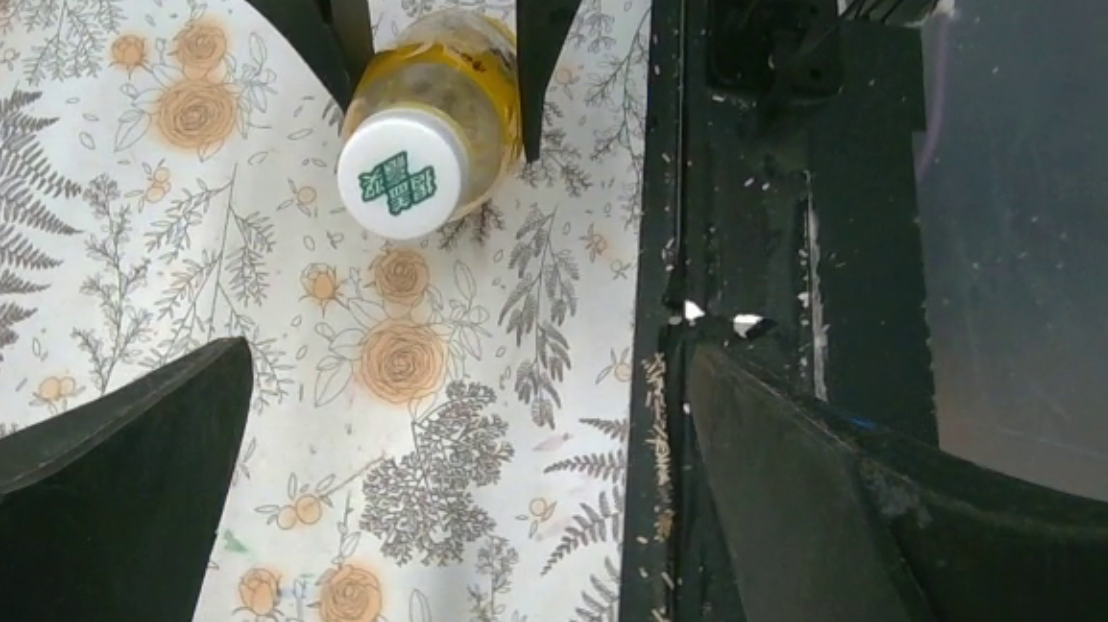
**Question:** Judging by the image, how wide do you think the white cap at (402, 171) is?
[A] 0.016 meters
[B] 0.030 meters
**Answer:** [B] 0.030 meters

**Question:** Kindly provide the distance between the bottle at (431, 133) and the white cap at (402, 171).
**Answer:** 0.011 meters

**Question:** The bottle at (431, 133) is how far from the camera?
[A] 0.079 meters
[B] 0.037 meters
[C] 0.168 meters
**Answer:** [C] 0.168 meters

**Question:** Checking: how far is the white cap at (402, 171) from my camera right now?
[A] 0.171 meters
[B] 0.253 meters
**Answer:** [A] 0.171 meters

